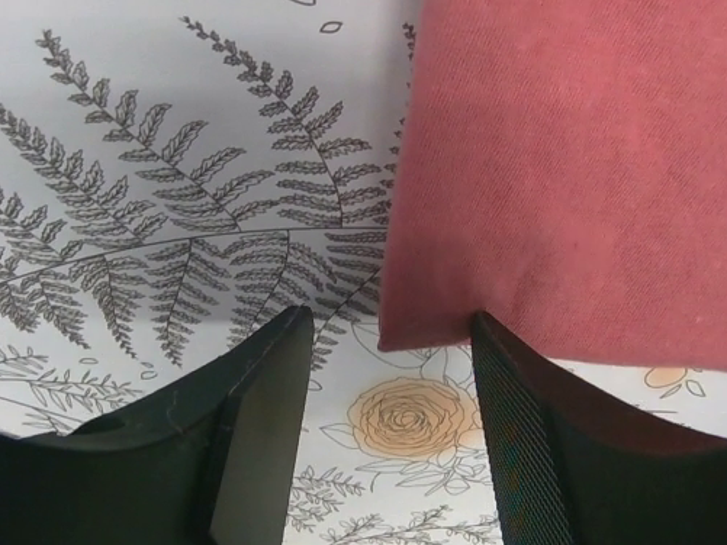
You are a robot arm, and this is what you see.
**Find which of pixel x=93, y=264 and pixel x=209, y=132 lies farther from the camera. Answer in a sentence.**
Pixel x=93, y=264 is deeper.

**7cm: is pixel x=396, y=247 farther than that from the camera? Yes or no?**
yes

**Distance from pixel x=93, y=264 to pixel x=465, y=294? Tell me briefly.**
9.3cm

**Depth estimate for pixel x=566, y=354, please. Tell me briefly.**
Depth: 14.2cm.

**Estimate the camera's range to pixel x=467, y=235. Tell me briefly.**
About 12.3cm.

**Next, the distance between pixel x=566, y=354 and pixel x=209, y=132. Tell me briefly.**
Best guess: 10.1cm.

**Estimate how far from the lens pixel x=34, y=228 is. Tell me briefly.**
14.0cm from the camera.

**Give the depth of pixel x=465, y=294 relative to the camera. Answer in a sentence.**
It's 13.3cm away.

